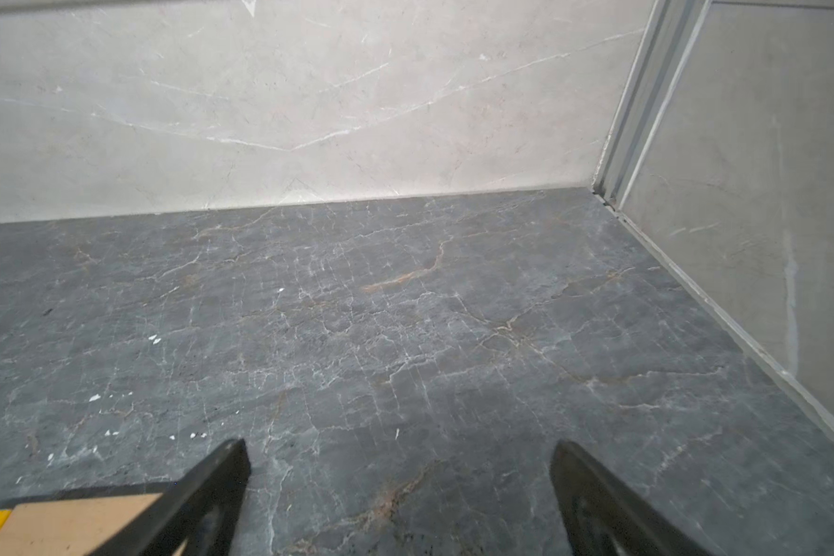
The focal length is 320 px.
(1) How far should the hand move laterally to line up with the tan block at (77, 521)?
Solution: 0.174 m to the left
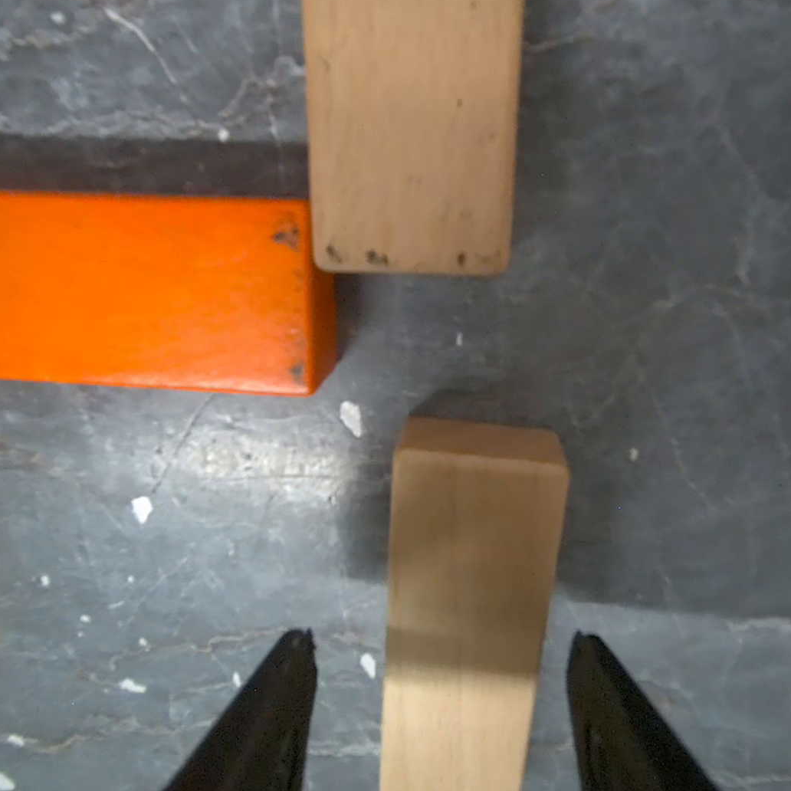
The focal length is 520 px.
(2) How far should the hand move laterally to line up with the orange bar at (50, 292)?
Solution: 0.065 m to the left
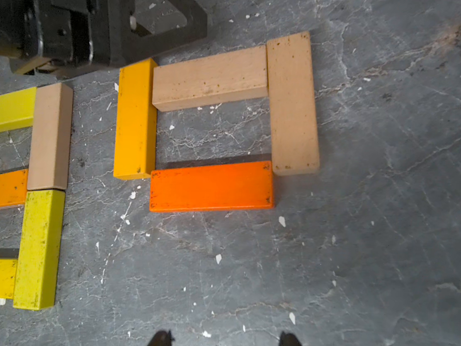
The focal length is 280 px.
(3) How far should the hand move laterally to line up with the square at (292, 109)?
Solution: 0.041 m to the right
